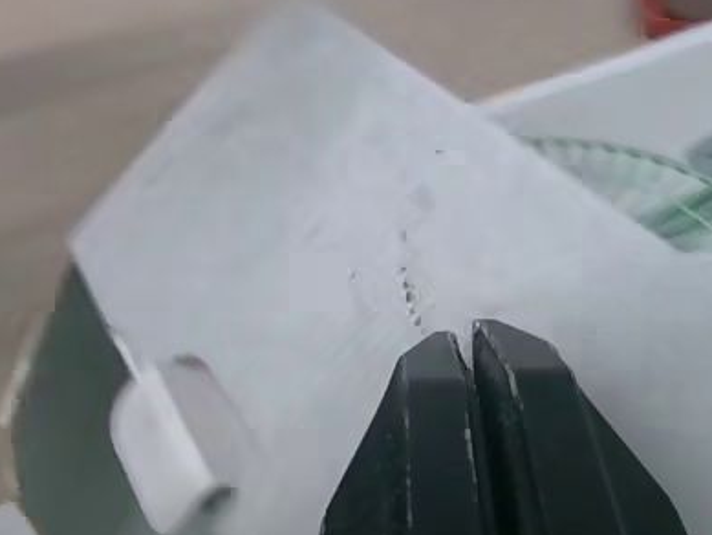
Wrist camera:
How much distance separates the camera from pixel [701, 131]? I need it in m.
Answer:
0.205
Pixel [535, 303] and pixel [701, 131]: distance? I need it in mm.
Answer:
129
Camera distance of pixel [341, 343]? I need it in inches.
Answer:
4.9
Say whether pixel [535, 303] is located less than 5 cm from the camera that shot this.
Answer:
no
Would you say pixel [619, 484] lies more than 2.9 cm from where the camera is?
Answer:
yes
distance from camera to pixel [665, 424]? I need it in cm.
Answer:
9.1
